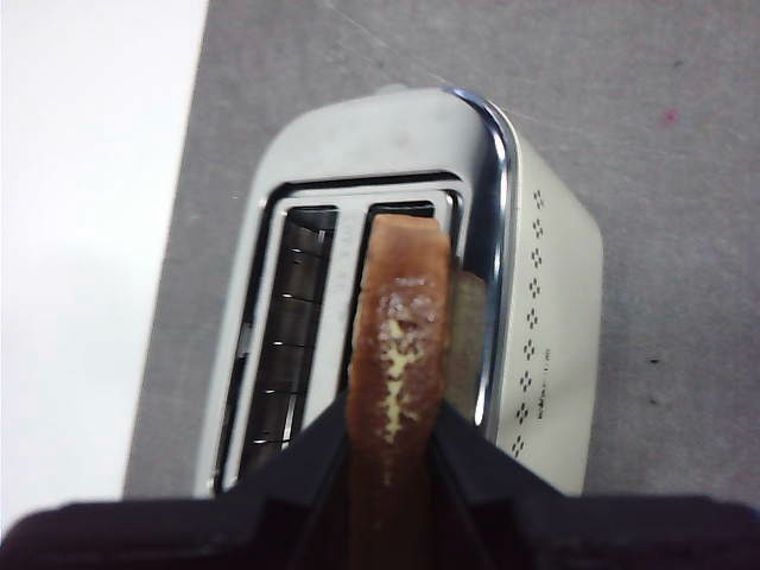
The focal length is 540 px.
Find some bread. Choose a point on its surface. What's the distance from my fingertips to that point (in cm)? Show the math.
Where the fingertips would meet: pixel (388, 394), depth ≈ 13.3 cm
Bread: pixel (401, 315), depth ≈ 9.4 cm
Forward = object depth − fingertip depth = 9.4 − 13.3 = -3.9 cm
Right of the fingertips ≈ 0.2 cm
Down from the fingertips ≈ -2.2 cm
Total distance = √(forward² + right² + down²) = √((-3.9)² + 0.2² + (-2.2)²) = 4.5 cm
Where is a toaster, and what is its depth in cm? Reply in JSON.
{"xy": [434, 153], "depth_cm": 23.8}
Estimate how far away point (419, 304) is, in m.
0.09
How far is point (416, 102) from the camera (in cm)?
25.0
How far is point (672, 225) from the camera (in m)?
0.34
